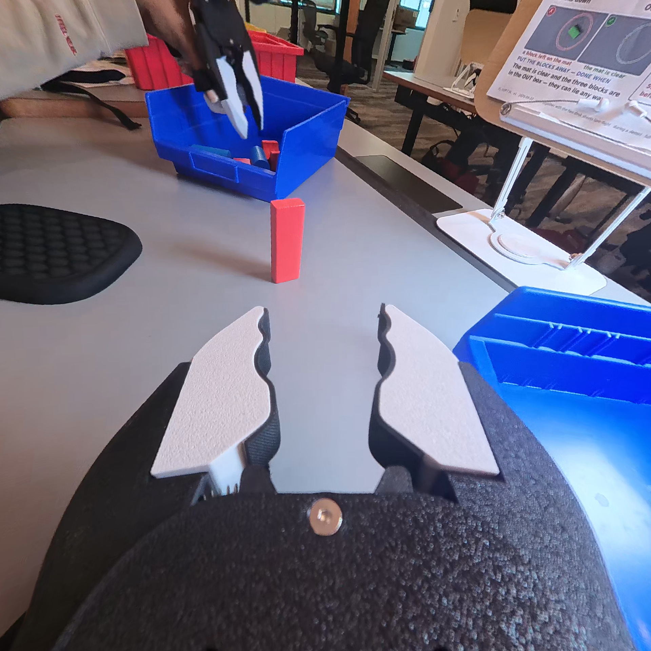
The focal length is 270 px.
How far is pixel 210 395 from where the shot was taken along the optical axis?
0.259 feet

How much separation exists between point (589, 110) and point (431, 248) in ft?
0.667

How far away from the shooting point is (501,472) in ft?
0.198

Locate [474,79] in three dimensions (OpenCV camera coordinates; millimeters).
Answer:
(905, -1492, 1659)

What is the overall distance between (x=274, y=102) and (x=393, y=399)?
69.5 centimetres

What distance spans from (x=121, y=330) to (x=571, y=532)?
0.996 feet

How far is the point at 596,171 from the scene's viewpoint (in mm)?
1220

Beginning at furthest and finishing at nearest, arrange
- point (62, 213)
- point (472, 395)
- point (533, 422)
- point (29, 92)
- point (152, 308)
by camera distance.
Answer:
point (29, 92) > point (62, 213) > point (152, 308) > point (533, 422) > point (472, 395)

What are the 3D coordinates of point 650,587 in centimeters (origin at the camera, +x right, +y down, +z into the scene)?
(20.7, 16.7, 17.4)

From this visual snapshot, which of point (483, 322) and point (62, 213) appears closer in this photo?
point (483, 322)

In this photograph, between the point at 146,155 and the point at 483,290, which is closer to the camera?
the point at 483,290

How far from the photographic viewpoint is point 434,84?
1752 mm

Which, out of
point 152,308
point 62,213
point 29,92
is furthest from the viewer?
point 29,92

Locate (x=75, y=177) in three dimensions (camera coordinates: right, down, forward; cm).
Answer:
(-36.8, -21.7, 40.1)

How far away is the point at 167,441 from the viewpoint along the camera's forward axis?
6.7 centimetres

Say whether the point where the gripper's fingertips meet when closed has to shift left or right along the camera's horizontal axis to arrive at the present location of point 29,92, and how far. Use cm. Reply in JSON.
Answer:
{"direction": "left", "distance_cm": 56.8}

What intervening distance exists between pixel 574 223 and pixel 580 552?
3.131 m

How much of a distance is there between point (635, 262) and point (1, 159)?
263.2 centimetres

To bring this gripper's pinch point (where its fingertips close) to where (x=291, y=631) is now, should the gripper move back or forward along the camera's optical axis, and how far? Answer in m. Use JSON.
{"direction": "back", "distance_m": 0.106}

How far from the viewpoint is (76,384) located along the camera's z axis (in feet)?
0.690

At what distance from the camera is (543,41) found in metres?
0.310

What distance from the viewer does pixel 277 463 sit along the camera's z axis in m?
0.194

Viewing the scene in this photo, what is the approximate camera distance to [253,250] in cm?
34.6

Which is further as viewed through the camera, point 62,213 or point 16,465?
point 62,213

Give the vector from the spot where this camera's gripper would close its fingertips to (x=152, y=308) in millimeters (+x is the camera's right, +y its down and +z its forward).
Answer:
(-169, -8, 122)

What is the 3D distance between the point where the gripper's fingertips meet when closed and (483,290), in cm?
29.7

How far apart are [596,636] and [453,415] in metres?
0.040
